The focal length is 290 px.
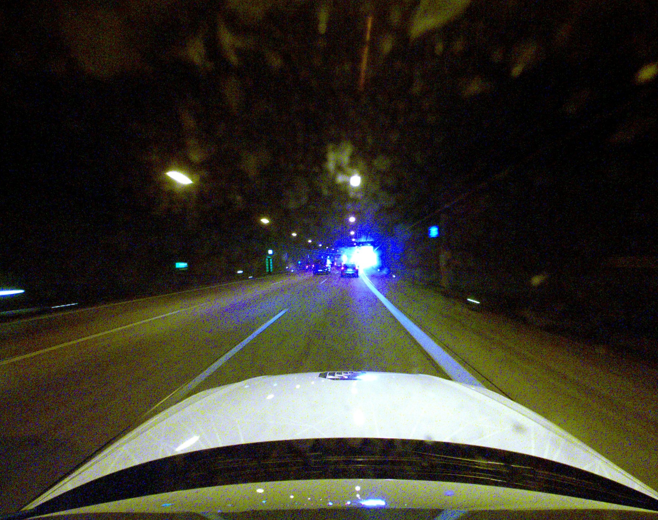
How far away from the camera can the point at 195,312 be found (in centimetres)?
972

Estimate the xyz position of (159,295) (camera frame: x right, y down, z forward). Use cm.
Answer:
(-869, 180, 1519)

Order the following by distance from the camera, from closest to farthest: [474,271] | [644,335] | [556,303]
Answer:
[644,335] → [556,303] → [474,271]

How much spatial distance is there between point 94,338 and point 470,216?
12.7 meters

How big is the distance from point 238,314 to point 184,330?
78.0 inches

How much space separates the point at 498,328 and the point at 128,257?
1632 cm

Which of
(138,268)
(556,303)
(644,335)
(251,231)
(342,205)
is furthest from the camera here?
(251,231)

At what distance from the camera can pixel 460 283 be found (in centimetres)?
1329

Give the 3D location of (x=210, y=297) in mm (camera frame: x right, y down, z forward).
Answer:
(-5561, 1741, 13930)

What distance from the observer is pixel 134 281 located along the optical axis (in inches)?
599

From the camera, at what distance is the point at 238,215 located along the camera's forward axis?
65.4 feet

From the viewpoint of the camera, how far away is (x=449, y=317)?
771 centimetres

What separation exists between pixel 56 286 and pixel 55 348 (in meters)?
7.59

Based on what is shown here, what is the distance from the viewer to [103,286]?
13.3 m

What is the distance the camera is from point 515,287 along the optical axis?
883cm

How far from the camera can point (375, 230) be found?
35.5 meters

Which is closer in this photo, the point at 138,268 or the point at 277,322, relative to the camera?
the point at 277,322

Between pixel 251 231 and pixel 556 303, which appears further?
pixel 251 231

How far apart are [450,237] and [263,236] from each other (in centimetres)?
2479

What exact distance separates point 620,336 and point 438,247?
11.7 meters

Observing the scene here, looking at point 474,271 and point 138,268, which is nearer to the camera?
point 474,271

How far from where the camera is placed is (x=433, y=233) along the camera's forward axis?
15.7m

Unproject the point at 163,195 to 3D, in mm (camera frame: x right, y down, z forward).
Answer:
(-7820, -3005, 14004)
